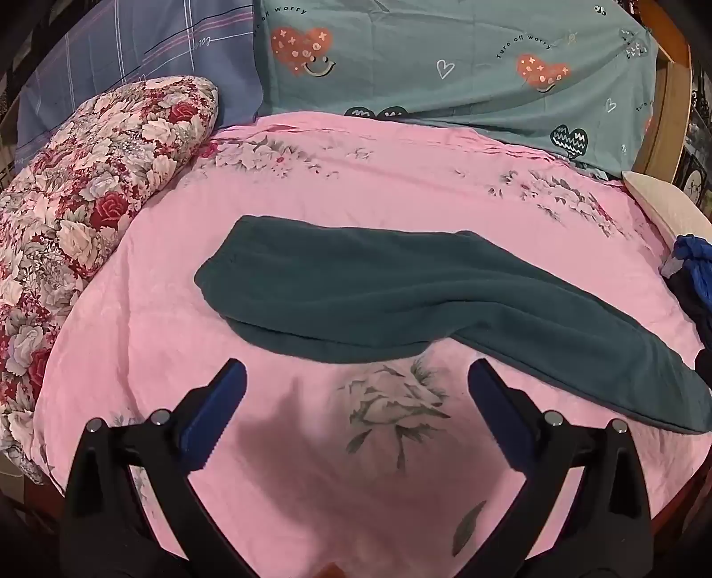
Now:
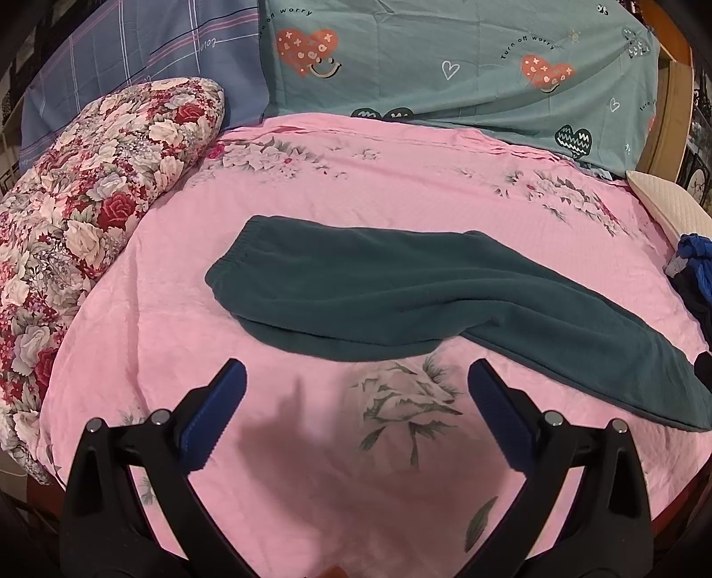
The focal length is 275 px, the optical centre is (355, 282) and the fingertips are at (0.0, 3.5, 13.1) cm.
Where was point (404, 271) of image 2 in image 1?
[393, 272]
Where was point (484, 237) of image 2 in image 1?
[476, 237]
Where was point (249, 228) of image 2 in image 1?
[238, 228]
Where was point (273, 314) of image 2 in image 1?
[262, 316]
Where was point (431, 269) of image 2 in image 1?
[421, 270]
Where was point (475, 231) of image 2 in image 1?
[467, 231]
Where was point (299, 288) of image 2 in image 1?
[288, 290]
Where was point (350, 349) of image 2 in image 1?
[338, 351]
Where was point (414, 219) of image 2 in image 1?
[406, 219]
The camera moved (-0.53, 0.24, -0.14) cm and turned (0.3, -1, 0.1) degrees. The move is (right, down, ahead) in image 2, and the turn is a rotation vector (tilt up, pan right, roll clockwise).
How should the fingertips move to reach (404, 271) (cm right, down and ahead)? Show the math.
Same point in image 1: (393, 272)
Lens distortion: small
Corrected for the turn = (393, 272) rotated by (-0.3, 1, -0.1) degrees = (398, 273)
Disparity in x = 398 - 404 = -6 px, too small to triangulate
Depth ≈ 25.1 cm
Right of the camera = (x - centre x) · depth / focal length = (404 - 355) · 25.1 / 275 = 4.5 cm
Down from the camera = (y - centre y) · depth / focal length = (271 - 282) · 25.1 / 275 = -1.0 cm
From the fingertips = (right, down, depth) - fingertips = (4.5, -1.0, 25.1) - (0.0, 3.5, 13.1) = (4.5, -4.5, 12.0) cm
Between the fingers? no
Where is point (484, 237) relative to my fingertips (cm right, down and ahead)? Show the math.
Same point in image 1: (476, 237)
Lens distortion: small
Corrected for the turn = (476, 237) rotated by (-0.3, 1, -0.1) degrees = (482, 238)
Disparity in x = 482 - 484 = -2 px, too small to triangulate
Depth ≈ 27.9 cm
Right of the camera ≈ 14.3 cm
Down from the camera ≈ -5.1 cm
From the fingertips = (right, down, depth) - fingertips = (14.3, -5.1, 27.9) - (0.0, 3.5, 13.1) = (14.3, -8.6, 14.8) cm
Between the fingers? no
